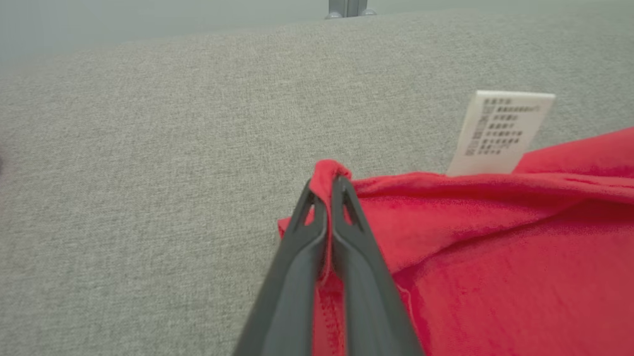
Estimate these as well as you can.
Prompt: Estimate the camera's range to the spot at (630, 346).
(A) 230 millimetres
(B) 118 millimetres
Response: B

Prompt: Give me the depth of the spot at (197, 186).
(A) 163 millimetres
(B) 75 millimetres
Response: A

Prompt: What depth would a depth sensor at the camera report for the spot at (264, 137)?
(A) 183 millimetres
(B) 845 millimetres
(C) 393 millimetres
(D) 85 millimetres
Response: A

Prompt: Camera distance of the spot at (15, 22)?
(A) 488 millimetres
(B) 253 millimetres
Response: A

